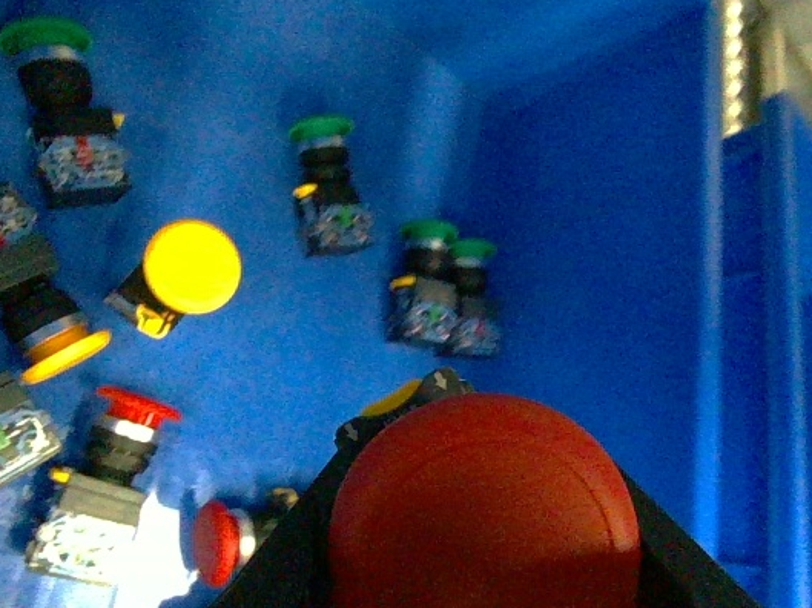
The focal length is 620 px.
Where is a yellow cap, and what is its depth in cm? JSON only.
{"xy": [191, 264], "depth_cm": 22.8}
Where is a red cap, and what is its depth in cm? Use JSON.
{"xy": [215, 528], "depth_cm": 26.5}
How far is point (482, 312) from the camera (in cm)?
37.8
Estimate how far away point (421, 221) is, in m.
0.370
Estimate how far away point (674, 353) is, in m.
0.296
